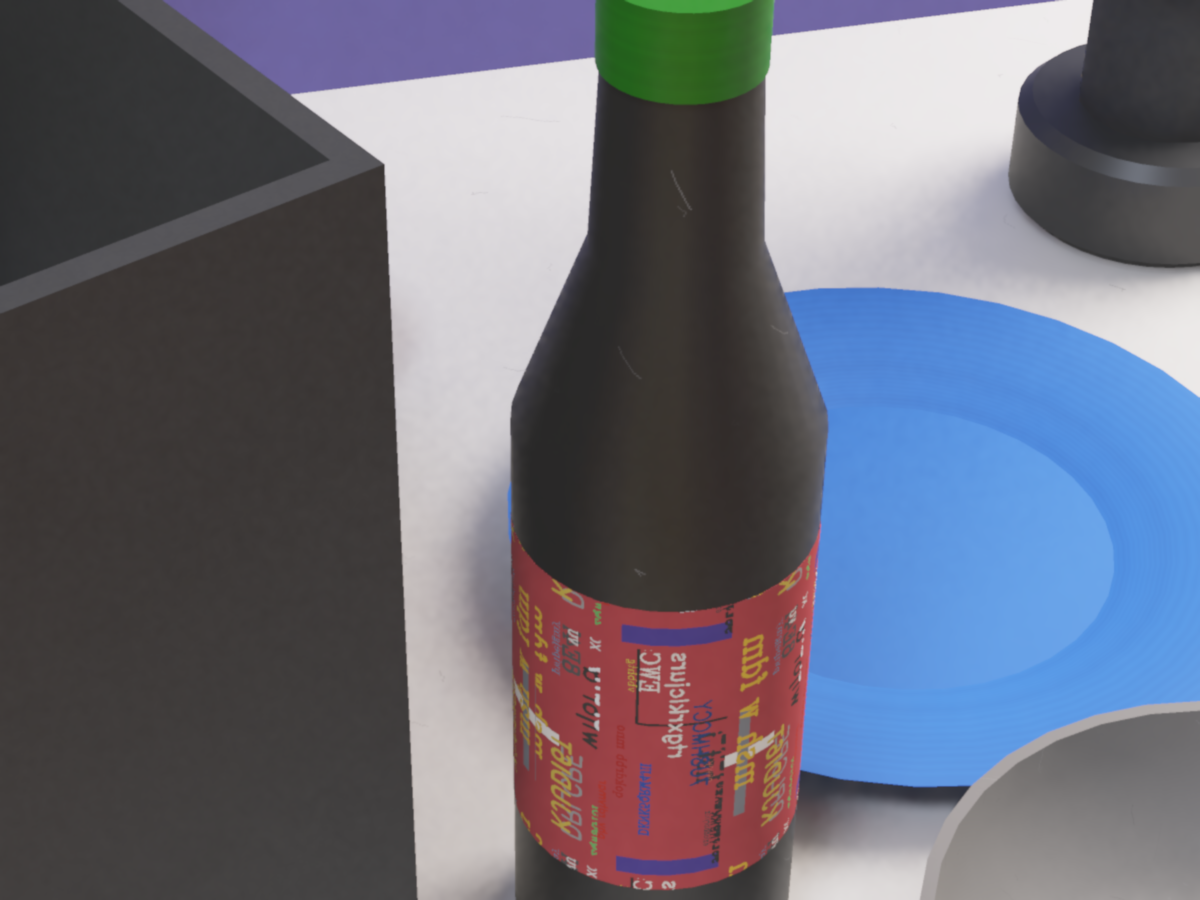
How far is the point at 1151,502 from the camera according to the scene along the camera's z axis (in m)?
0.674

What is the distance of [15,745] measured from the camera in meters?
0.414

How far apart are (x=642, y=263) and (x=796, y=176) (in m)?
0.373

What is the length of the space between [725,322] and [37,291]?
0.131 metres

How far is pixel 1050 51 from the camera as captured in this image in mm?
879

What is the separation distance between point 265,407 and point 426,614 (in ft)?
0.795

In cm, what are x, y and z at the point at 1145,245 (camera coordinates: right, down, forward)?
(16.2, -6.1, 76.7)

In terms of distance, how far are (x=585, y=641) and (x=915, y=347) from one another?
261mm

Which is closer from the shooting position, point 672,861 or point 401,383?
point 672,861

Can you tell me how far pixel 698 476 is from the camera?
462 millimetres

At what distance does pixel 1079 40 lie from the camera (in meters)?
0.885

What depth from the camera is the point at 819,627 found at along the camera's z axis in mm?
641

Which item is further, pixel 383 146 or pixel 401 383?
pixel 383 146

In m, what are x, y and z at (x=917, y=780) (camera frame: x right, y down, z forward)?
(0.072, 0.075, 0.585)

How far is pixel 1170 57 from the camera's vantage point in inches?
29.47

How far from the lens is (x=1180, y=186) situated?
0.754m

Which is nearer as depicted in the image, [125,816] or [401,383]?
[125,816]

